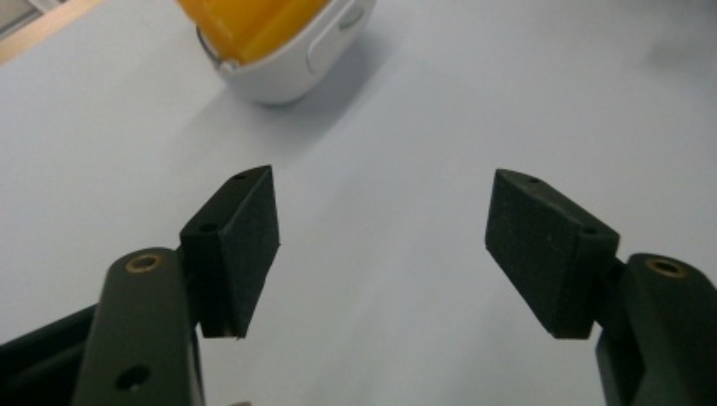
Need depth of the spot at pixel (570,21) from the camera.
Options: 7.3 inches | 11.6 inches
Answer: 11.6 inches
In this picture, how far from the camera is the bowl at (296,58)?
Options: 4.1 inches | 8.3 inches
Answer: 8.3 inches
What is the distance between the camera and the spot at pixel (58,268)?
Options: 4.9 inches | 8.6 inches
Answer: 8.6 inches
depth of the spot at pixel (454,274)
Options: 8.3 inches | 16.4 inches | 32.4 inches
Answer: 8.3 inches
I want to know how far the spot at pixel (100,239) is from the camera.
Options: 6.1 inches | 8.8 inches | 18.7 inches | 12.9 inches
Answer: 8.8 inches
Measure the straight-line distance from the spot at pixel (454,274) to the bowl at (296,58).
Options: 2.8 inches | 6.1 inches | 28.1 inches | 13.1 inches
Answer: 6.1 inches
